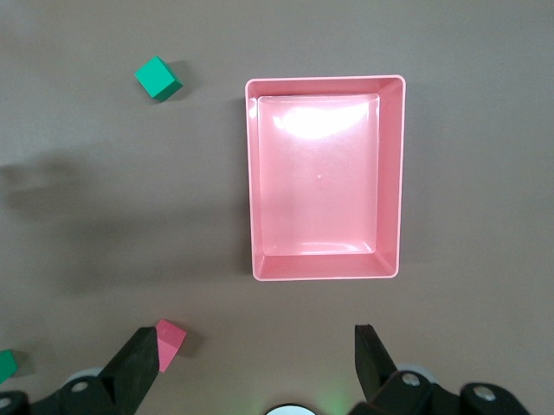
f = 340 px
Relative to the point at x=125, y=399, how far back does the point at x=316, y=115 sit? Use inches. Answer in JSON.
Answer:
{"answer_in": 19.0}
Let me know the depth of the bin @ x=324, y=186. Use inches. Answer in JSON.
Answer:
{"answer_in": 24.7}
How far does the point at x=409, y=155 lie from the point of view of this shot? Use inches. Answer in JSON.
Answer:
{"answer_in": 24.1}
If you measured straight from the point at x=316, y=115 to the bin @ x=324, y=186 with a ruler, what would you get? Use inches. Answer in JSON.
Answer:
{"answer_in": 5.1}
